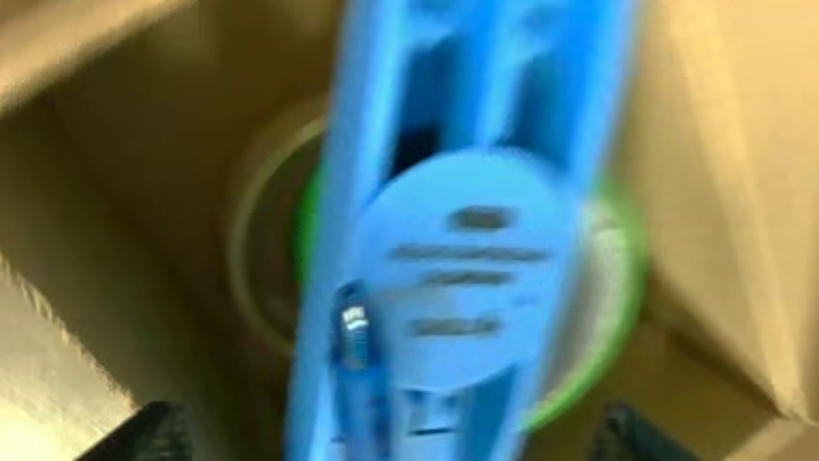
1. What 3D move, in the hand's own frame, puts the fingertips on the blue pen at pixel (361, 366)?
Left by 0.3 inches / down by 1.0 inches / forward by 1.7 inches
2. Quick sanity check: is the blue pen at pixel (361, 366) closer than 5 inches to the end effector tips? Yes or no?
Yes
